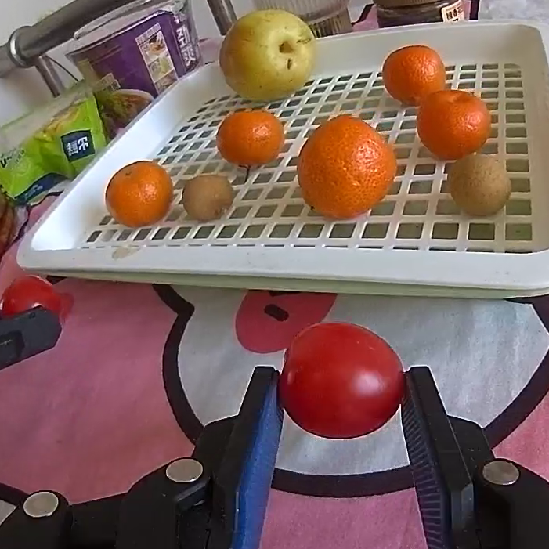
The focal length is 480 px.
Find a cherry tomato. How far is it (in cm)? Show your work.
Pixel: (341, 382)
Edges: (331, 437), (353, 325)
Size in the image = √((353 − 331)² + (437 − 325)²) = 114 px
True size ≈ 2.8 cm
Distance from the camera = focal length × true size ÷ size in the image = 480 × 2.8 ÷ 114 = 11.8 cm
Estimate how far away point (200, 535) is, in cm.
6.8
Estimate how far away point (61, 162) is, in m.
0.362
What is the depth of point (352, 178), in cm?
19.8
